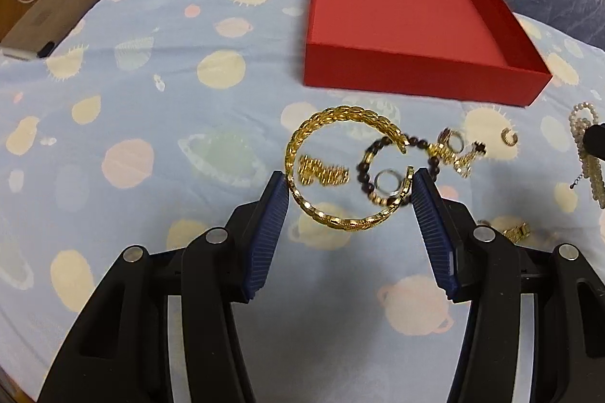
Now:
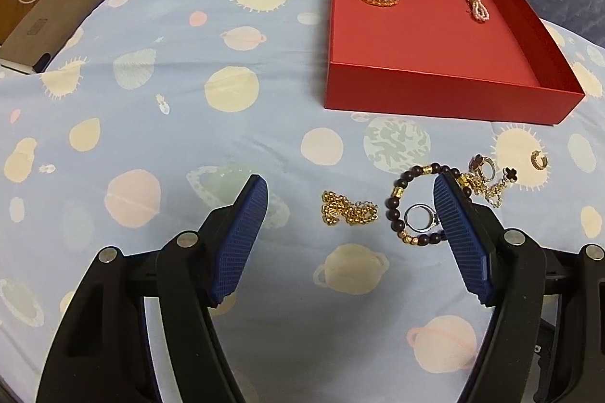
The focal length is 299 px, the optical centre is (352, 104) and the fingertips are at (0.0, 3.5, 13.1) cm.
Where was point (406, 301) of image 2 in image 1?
[376, 260]
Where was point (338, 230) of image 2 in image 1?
[312, 190]
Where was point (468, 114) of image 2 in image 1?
[438, 92]
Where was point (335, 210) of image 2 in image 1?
[310, 172]
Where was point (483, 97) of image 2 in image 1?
[453, 76]
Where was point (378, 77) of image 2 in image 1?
[352, 56]
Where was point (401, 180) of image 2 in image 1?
[372, 148]
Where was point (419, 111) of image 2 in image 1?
[391, 88]
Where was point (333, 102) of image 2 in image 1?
[311, 79]
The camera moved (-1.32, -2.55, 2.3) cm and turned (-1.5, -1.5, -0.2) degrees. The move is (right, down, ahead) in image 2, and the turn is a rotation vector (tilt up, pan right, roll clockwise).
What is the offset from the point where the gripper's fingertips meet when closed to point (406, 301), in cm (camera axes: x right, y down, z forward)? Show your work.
In image 1: (376, 260)
Lens distortion: too large to triangulate
Depth by eye ≈ 15.1 cm
Right of the camera ≈ 3.3 cm
Down from the camera ≈ 12.0 cm
Offset = (right, down, depth) − fingertips = (3.3, 12.0, 15.1) − (0.0, 3.5, 13.1) = (3.3, 8.5, 2.0) cm
Between the fingers? no
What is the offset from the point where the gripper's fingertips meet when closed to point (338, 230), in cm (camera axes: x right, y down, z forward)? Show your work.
In image 1: (312, 190)
Lens distortion: too large to triangulate
Depth by eye ≈ 17.4 cm
Right of the camera ≈ -0.9 cm
Down from the camera ≈ 7.8 cm
Offset = (right, down, depth) − fingertips = (-0.9, 7.8, 17.4) − (0.0, 3.5, 13.1) = (-0.9, 4.3, 4.3) cm
Between the fingers? no
